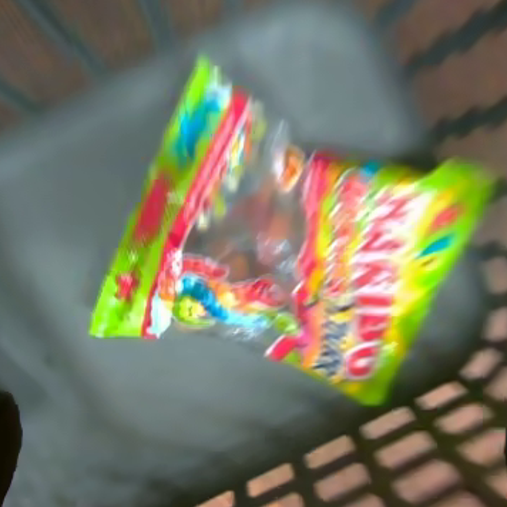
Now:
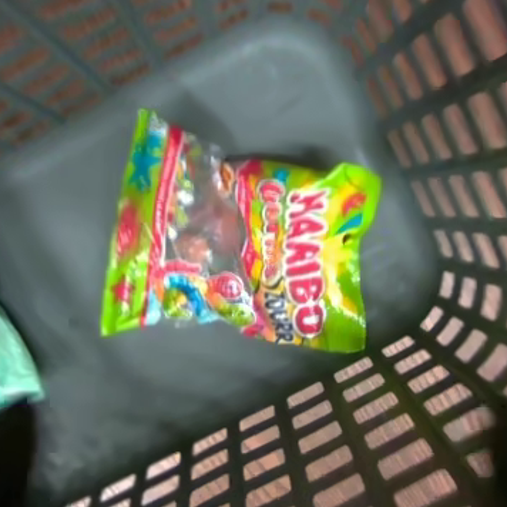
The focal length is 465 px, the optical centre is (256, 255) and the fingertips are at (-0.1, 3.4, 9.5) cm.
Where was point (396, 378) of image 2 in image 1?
[445, 438]
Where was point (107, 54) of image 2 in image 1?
[108, 31]
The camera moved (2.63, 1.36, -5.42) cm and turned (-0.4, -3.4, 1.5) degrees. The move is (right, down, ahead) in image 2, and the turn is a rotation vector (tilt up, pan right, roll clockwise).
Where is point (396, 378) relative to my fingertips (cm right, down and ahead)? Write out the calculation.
In image 1: (445, 438)
Lens distortion: small
With the camera's turn undone = (445, 438) rotated by (0.4, 3.4, -1.5) degrees = (482, 434)
Shift in x = 482 - 396 = 86 px
Pixels from centre = 482 - 256 = 226 px
Depth = (focal length * move right - pixels from centre * move ahead) / shift = (465 * 2.63 - 226 * (-5.42)) / 86 = (1222.95 - (-1224.92)) / 86 = 2447.87 / 86 = 28.5 cm
Right of the camera = (x - centre x) * depth / focal length = (396 - 256) * 28.5 / 465 = 8.6 cm
Down from the camera = (y - centre y) * depth / focal length = (378 - 255) * 28.5 / 465 = 7.5 cm
From the fingertips = (right, down, depth) - fingertips = (8.6, 7.5, 28.5) - (-0.1, 3.4, 9.5) = (8.7, 4.1, 19.0) cm
Between the fingers? no
